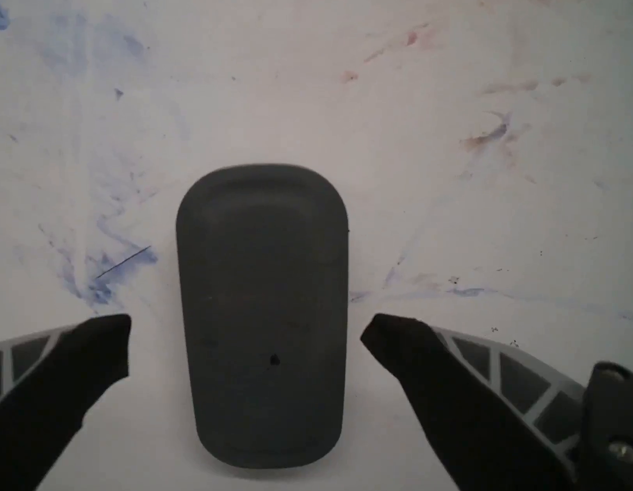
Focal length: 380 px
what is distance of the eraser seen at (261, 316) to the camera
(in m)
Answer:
That's 0.133m.
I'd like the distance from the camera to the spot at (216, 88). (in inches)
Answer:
Roughly 5.1in.
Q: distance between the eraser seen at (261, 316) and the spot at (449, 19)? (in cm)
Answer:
My estimate is 12.7cm.
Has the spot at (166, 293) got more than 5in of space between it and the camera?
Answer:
Yes
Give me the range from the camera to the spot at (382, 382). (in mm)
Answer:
About 176mm from the camera.
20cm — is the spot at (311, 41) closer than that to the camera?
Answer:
Yes
